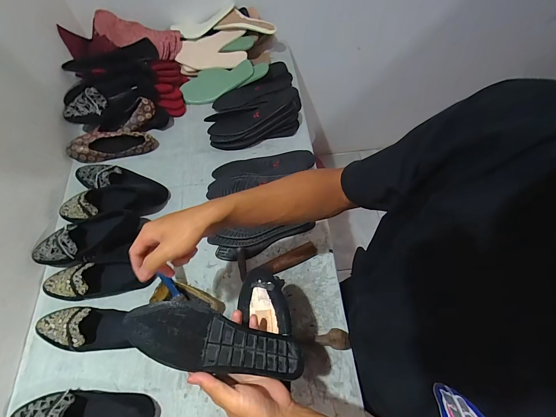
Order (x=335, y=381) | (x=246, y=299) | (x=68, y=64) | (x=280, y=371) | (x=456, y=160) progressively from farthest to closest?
1. (x=68, y=64)
2. (x=335, y=381)
3. (x=246, y=299)
4. (x=280, y=371)
5. (x=456, y=160)

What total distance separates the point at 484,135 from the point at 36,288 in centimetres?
85.8

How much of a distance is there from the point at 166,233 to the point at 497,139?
353 mm

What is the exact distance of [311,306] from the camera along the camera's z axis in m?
0.612

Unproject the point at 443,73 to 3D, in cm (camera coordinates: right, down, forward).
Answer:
(68.1, -55.5, 116.1)

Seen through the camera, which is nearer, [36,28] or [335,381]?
[335,381]

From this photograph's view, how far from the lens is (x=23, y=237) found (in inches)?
24.82

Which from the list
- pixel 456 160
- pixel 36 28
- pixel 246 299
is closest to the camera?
pixel 456 160

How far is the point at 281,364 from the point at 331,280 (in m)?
0.281

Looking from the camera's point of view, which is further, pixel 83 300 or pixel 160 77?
pixel 160 77

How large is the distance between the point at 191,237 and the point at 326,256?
0.380m

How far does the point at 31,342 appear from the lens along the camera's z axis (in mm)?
590

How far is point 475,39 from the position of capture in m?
1.037

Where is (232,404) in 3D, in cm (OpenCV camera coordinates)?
(-5.0, 21.4, 30.8)

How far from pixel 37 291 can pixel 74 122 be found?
45.6 centimetres

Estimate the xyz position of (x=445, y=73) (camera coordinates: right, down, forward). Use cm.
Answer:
(68.9, -55.6, 115.9)

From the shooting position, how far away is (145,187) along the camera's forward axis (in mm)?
687

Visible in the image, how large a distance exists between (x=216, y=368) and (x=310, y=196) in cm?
25.4

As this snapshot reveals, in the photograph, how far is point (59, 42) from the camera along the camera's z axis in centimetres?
78.4

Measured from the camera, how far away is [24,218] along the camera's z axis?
0.640 meters

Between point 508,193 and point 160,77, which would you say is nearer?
point 508,193

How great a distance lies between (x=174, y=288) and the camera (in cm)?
59.0

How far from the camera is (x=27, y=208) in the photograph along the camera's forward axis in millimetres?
648
